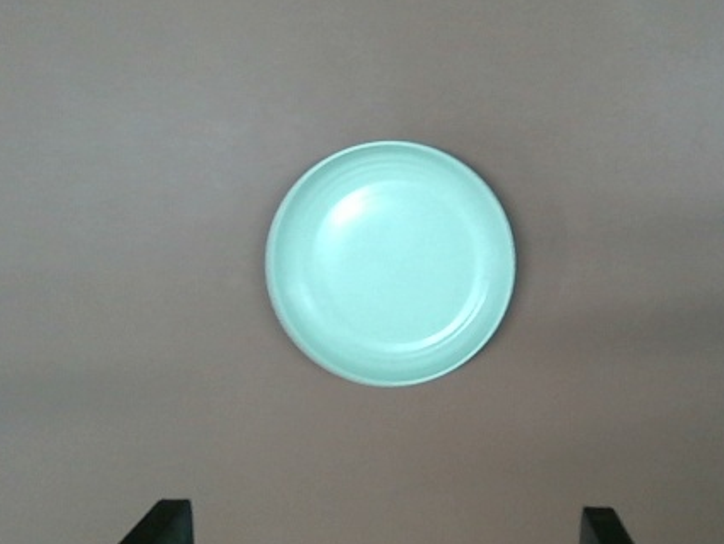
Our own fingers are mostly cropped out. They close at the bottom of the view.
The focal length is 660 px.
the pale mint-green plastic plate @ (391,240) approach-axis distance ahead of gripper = 39.8 centimetres.
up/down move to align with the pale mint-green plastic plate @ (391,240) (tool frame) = 6.9 centimetres up.
